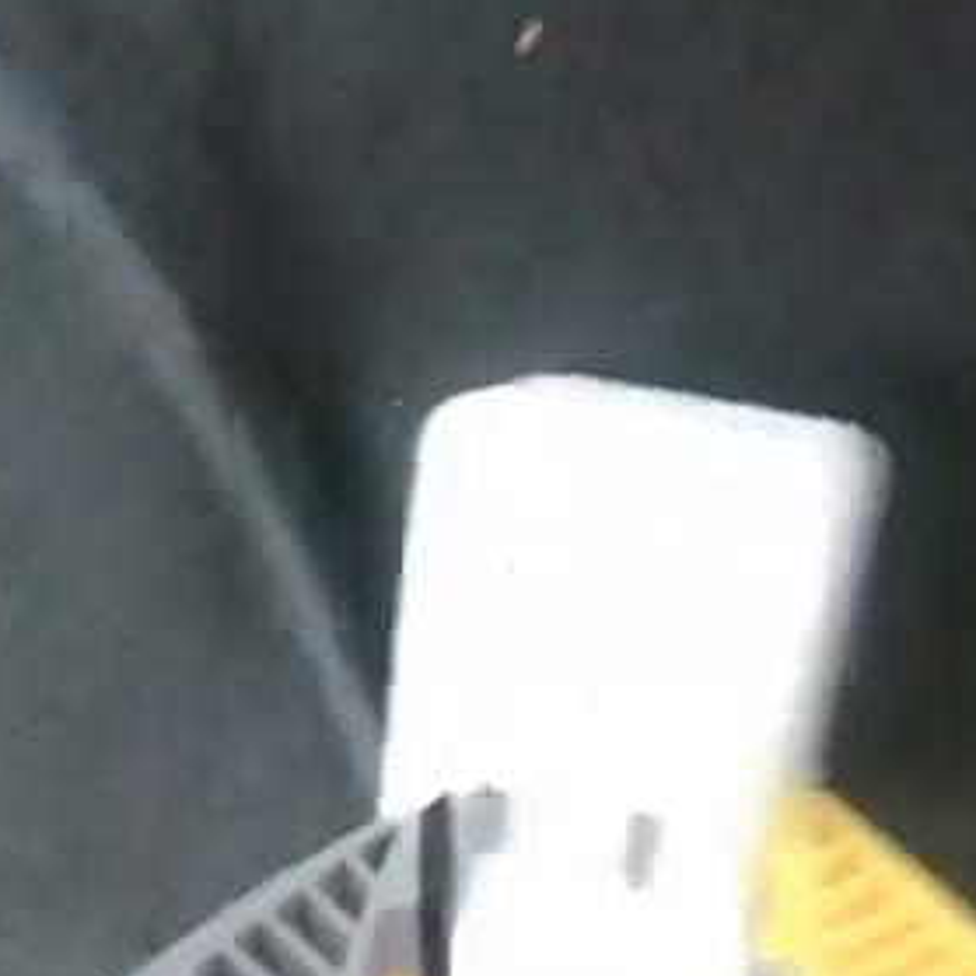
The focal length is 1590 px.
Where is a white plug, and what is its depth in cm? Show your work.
Position in the image: (634, 687)
Opposite edges: (388, 710), (787, 783)
Apparent span = sqrt((787 - 388)^2 + (783 - 710)^2) = 406 px
True span ≈ 3.0 cm
Depth = focal length * true span / apparent span = 1590 * 3.0 / 406 = 11.7 cm
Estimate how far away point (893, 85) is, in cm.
12.0
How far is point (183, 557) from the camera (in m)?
0.14
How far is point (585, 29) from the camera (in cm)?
12.5
